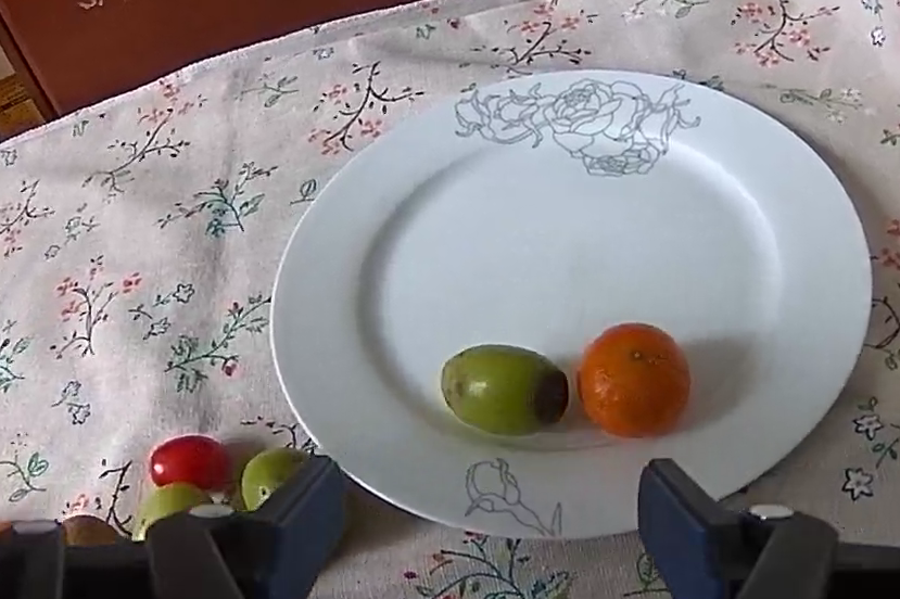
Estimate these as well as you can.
Question: Could you tell me how long the green fruit seen at (499, 390) is in the real world? [mm]
Answer: 36 mm

Question: how far the white plate seen at (548, 208) from the orange seen at (633, 380)
[mm]
Answer: 101 mm

Question: With the gripper opened to 16 mm, will the orange seen at (633, 380) fit between the fingers?
Answer: nope

Question: Could you tell me the width of the green fruit seen at (499, 390)? [mm]
Answer: 25 mm

Question: From the camera, how far is the green fruit seen at (499, 390)? [mm]
Answer: 222 mm

Question: What's the z-distance of the white plate from the camera? [mm]
Answer: 300 mm

